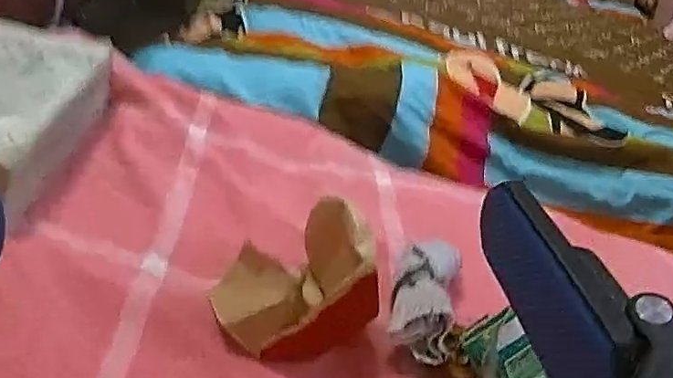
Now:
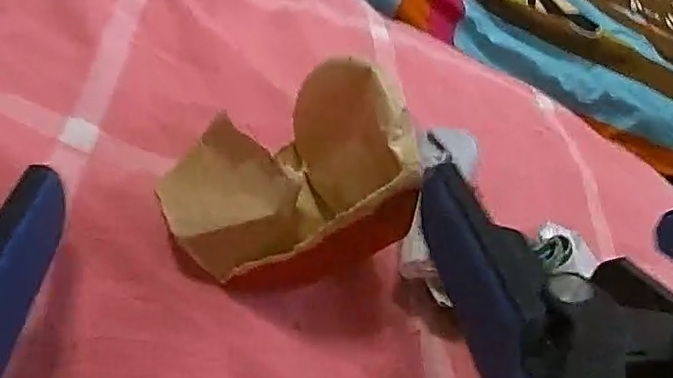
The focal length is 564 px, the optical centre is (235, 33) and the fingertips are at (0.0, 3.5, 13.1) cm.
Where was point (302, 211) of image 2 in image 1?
[309, 301]
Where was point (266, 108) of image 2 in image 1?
[288, 241]
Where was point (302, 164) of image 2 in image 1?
[306, 270]
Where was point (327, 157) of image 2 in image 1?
[328, 266]
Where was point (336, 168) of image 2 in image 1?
[334, 272]
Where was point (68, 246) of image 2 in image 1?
[145, 335]
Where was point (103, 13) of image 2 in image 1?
[165, 184]
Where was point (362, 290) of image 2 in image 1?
[362, 358]
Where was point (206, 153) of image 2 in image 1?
[241, 269]
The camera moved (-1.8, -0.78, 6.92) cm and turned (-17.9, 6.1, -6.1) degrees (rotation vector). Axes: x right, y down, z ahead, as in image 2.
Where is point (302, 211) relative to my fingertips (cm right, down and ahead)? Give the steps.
Same point in image 1: (309, 301)
Lens distortion: too large to triangulate
Estimated depth ≈ 11.9 cm
Right of the camera ≈ 1.5 cm
Down from the camera ≈ 3.9 cm
From the fingertips = (right, down, depth) - fingertips = (1.5, 3.9, 11.9) - (0.0, 3.5, 13.1) = (1.5, 0.4, -1.2) cm
Between the fingers? yes
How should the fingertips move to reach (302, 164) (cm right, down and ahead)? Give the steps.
Same point in image 1: (306, 270)
Lens distortion: too large to triangulate
Estimated depth ≈ 14.2 cm
Right of the camera = (x - centre x) · depth / focal length = (302 - 235) · 14.2 / 564 = 1.7 cm
Down from the camera = (y - centre y) · depth / focal length = (164 - 33) · 14.2 / 564 = 3.3 cm
From the fingertips = (right, down, depth) - fingertips = (1.7, 3.3, 14.2) - (0.0, 3.5, 13.1) = (1.7, -0.2, 1.1) cm
Between the fingers? maybe
